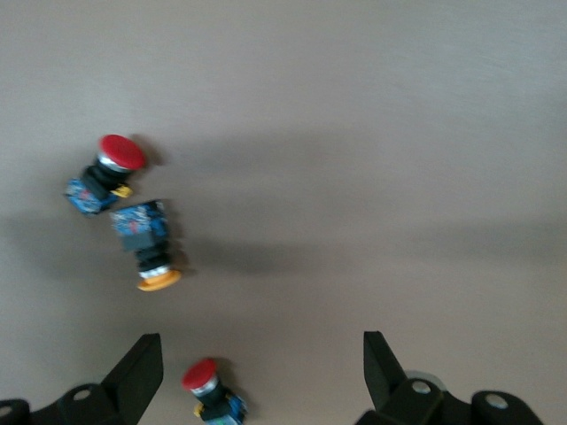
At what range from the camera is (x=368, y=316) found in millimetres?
311

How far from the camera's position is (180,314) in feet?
1.172

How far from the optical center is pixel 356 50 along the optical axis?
0.252 metres

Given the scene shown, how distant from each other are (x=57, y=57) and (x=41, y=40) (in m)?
0.020

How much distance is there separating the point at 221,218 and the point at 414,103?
188mm

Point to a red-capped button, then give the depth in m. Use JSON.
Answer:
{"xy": [102, 173], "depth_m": 0.294}

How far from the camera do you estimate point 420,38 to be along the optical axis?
241 mm

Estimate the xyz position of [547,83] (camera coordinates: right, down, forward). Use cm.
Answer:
(18.0, -8.9, 23.3)

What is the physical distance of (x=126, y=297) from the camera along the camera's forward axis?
36.6 cm

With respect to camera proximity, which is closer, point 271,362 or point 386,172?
point 386,172

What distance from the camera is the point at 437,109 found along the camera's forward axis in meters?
0.252

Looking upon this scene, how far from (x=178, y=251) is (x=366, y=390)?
22.8cm

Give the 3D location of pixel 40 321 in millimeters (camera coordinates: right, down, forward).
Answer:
(-293, 129, 405)

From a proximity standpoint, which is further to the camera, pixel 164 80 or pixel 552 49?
pixel 164 80

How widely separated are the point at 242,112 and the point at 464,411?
0.249 m

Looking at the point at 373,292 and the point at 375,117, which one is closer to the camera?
the point at 375,117

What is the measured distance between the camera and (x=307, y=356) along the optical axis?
33.7cm

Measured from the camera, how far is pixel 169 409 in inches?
15.77
